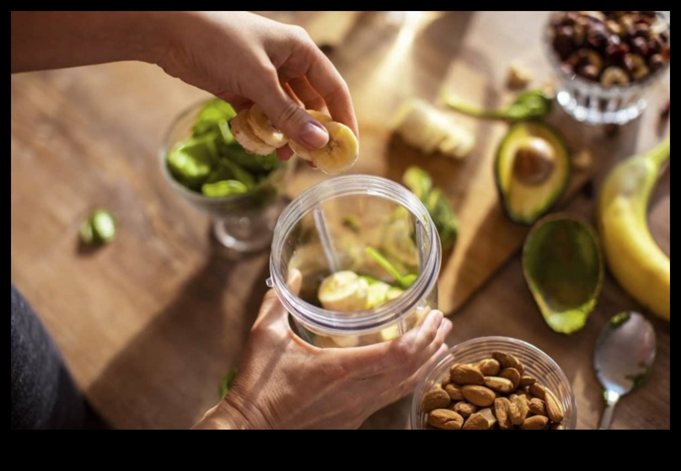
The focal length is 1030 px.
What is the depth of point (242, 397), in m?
0.691
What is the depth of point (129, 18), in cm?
62.0
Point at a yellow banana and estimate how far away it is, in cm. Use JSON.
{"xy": [635, 230], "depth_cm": 77.3}
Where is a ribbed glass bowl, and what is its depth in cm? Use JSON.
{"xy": [486, 350], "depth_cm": 70.8}
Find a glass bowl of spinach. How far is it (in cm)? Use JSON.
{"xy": [224, 176], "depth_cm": 79.8}
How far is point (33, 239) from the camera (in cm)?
87.5
